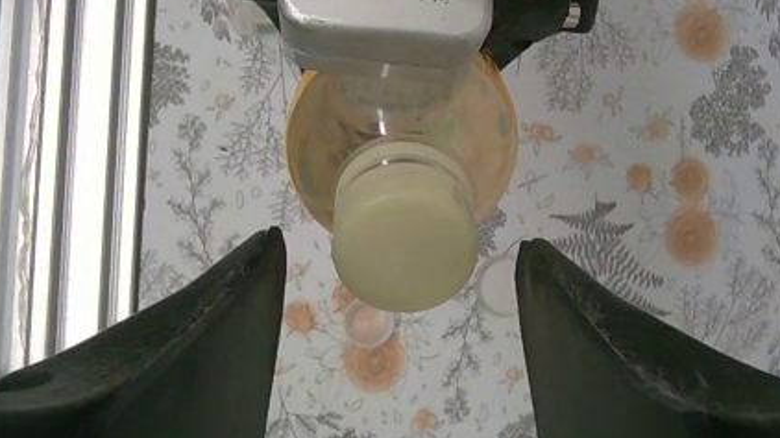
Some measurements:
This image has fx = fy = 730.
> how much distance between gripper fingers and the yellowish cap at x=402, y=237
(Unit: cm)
0.5cm
